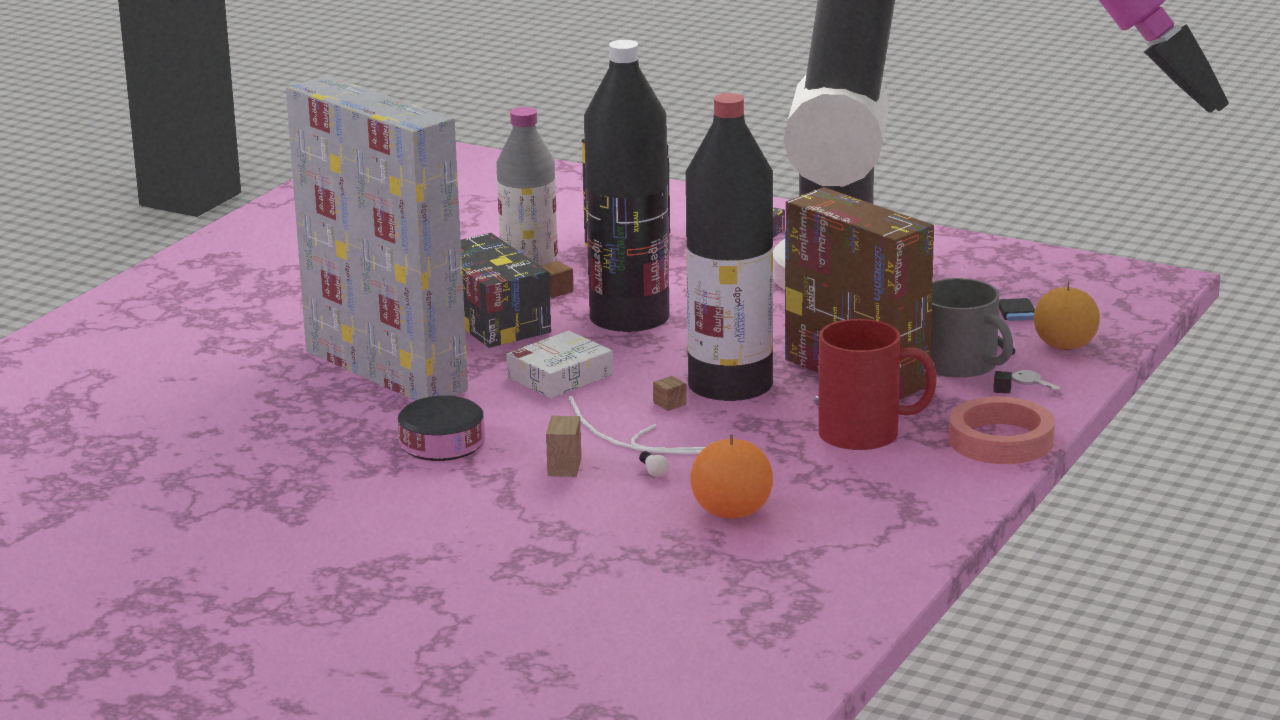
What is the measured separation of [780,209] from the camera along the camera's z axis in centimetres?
317.5

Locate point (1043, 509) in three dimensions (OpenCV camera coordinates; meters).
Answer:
(0.640, 0.237, 4.287)

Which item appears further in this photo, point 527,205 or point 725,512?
point 527,205

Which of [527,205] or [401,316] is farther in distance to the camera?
[527,205]

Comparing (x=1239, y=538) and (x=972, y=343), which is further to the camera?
(x=1239, y=538)

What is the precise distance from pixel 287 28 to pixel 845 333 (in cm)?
420.6

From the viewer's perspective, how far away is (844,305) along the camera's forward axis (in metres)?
2.759

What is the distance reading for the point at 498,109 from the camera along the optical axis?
6.090 meters

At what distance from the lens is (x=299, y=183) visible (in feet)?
9.204

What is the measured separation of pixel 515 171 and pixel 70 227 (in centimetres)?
268.5

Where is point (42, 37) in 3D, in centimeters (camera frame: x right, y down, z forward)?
(-146.9, -79.3, 664.3)

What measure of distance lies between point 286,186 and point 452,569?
1024mm

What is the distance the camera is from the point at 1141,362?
283.1 cm

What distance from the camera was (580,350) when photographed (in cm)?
281.4

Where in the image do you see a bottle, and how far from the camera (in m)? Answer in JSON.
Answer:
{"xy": [626, 198], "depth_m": 2.862}

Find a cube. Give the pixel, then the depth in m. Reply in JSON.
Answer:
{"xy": [559, 278], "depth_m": 3.010}

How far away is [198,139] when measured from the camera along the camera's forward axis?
17.935 feet

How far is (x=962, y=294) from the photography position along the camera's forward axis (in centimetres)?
285.1

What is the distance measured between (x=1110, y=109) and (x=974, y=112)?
303mm
